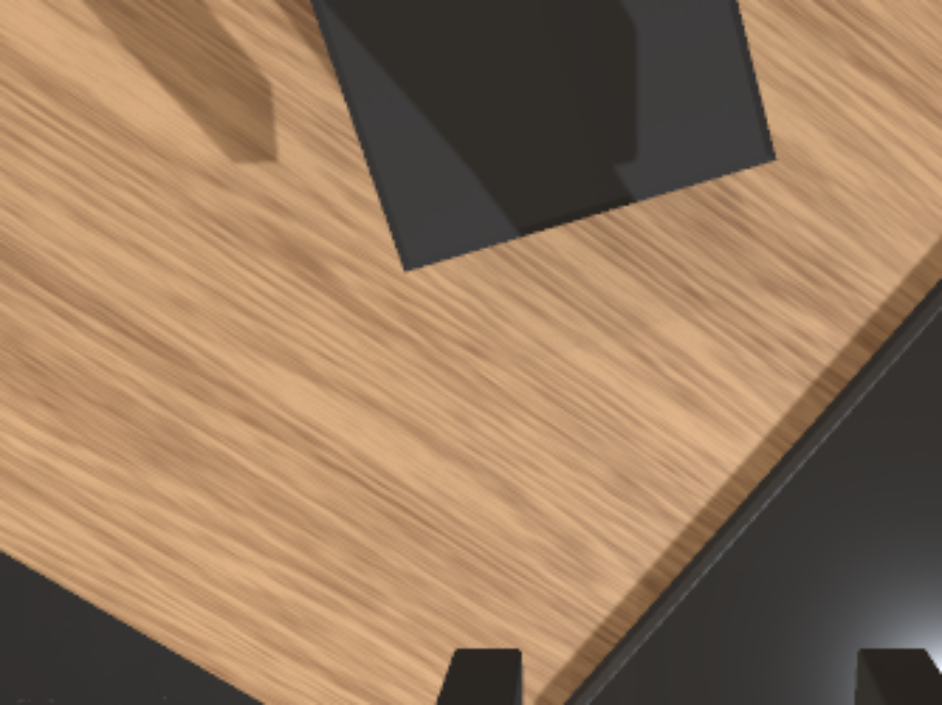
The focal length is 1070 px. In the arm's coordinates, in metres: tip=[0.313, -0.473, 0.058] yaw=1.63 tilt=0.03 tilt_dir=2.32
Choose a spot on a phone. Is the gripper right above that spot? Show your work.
Phone: at (898, 542)
Where the gripper would land: (643, 463)
Error right in the picture ≈ 0.052 m
Error up in the picture ≈ -0.014 m
Picture right, in the arm's axes = (cos(yaw), sin(yaw)) = (cos(1.63), sin(1.63)) = (-0.059, 0.998)
Picture up, in the arm's axes = (-sin(yaw), cos(yaw)) = (-0.998, -0.059)
Move = error right * picture right + error up * picture up = 0.052 * (-0.059, 0.998) + (-0.014) * (-0.998, -0.059) = (0.011, 0.053) m
Target = tip + move = (0.313, -0.473) + (0.011, 0.053) = (0.324, -0.420) m
Length of the move = sqrt(0.011^2 + 0.053^2) = 0.054 m
Lined up (within 0.02 m)? 0.054 >= 0.02, so no
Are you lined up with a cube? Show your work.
Cube: at (528, 4)
Where the gripper would land: (643, 463)
Error right in the picture ≈ -0.020 m
Error up in the picture ≈ 0.085 m
Picture right, in the arm's axes = (cos(yaw), sin(yaw)) = (cos(1.63), sin(1.63)) = (-0.059, 0.998)
Picture up, in the arm's axes = (-sin(yaw), cos(yaw)) = (-0.998, -0.059)
Move = error right * picture right + error up * picture up = -0.020 * (-0.059, 0.998) + 0.085 * (-0.998, -0.059) = (-0.084, -0.025) m
Target = tip + move = (0.313, -0.473) + (-0.084, -0.025) = (0.229, -0.498) m
Length of the move = sqrt((-0.084)^2 + (-0.025)^2) = 0.088 m
Lined up (within 0.02 m)? 0.088 >= 0.02, so no
